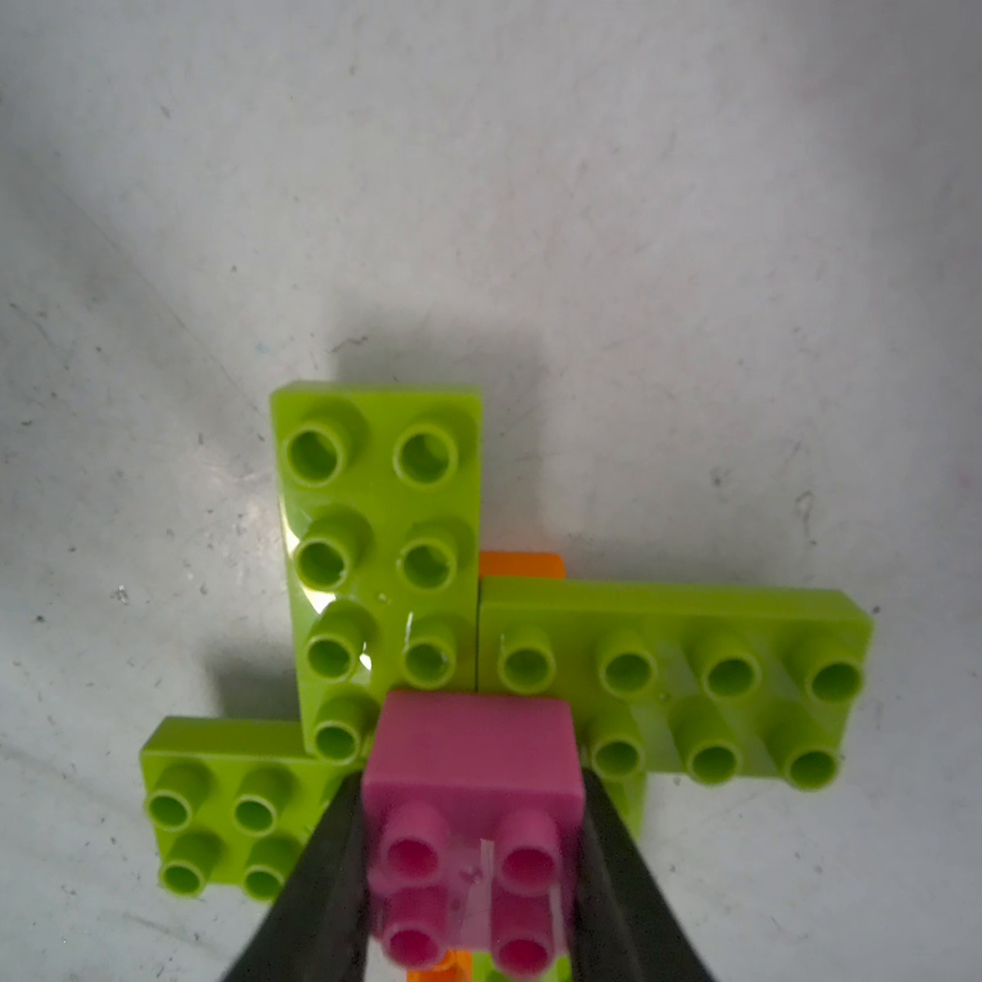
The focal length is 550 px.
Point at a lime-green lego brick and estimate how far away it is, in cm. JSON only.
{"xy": [706, 680], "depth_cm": 8.7}
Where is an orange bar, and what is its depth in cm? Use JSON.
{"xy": [499, 564], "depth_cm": 10.3}
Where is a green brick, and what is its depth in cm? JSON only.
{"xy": [231, 779], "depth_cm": 10.1}
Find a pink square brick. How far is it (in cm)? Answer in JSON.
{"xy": [471, 789], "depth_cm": 7.7}
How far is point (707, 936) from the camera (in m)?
0.138
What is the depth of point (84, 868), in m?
0.139
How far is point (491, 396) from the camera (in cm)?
9.8
